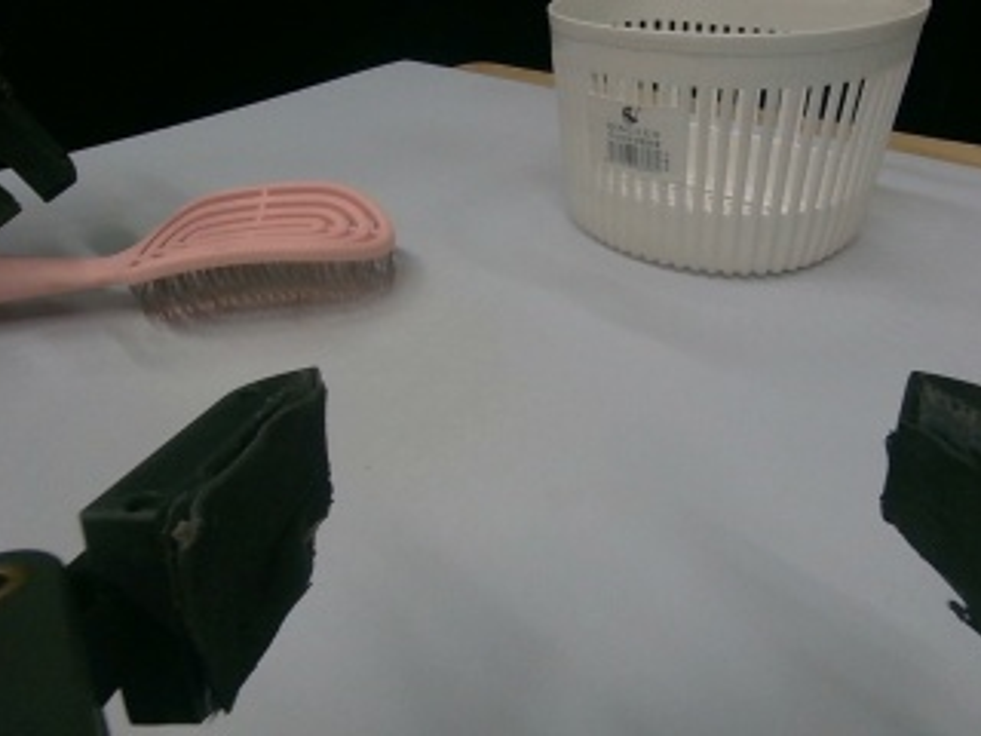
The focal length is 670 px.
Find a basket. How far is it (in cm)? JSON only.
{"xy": [731, 96], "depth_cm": 24.6}
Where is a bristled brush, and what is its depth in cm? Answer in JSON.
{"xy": [283, 243], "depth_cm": 27.2}
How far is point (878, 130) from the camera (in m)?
0.269
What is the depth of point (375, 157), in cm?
45.1
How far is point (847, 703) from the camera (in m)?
0.148
